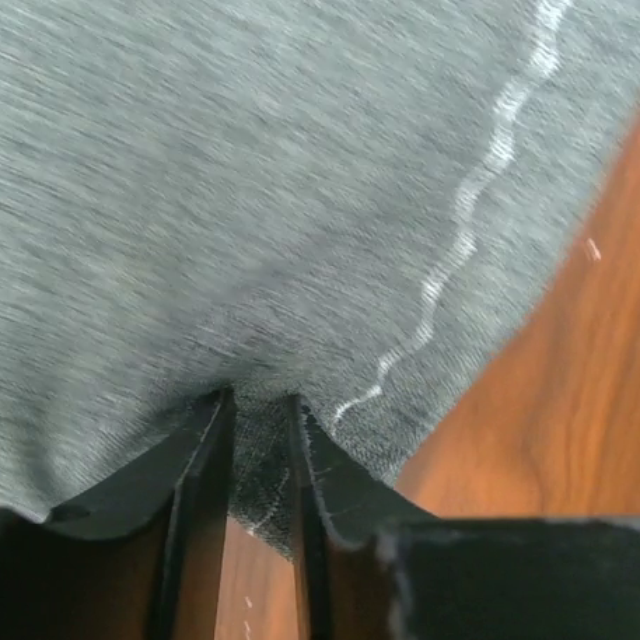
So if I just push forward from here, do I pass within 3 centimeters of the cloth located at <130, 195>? nope
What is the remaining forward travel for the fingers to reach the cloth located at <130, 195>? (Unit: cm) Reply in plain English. The forward offset of the cloth located at <130, 195> from the gripper's fingertips along the gripper's pointing direction is 2.6 centimeters.
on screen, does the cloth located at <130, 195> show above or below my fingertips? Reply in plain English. In the picture, the cloth located at <130, 195> is above the fingertips.
